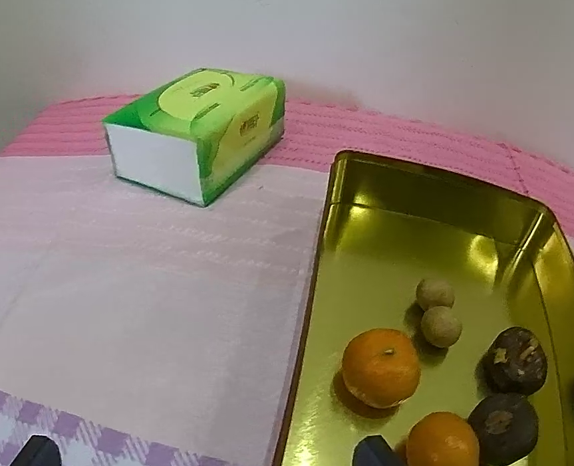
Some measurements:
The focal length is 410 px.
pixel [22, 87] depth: 479mm
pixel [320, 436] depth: 184mm
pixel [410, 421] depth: 194mm
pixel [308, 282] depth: 259mm
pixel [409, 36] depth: 401mm
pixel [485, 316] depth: 252mm
